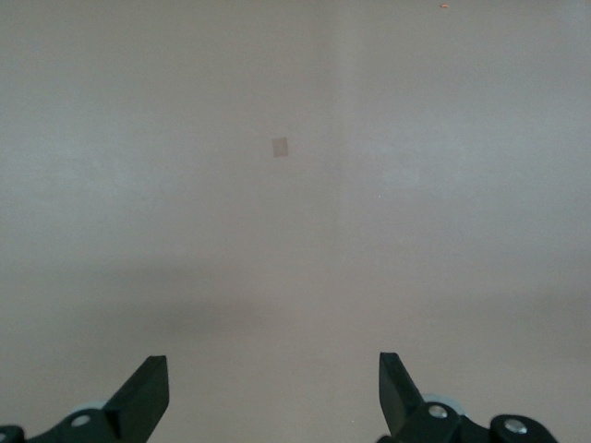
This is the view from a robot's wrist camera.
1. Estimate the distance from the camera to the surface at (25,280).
Around 0.574 metres.
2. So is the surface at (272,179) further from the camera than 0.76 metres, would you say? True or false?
False
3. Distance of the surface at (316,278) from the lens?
Approximately 0.581 metres.
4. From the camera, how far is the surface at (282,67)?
Roughly 0.545 metres.
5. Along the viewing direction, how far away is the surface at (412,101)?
0.552 metres, roughly.
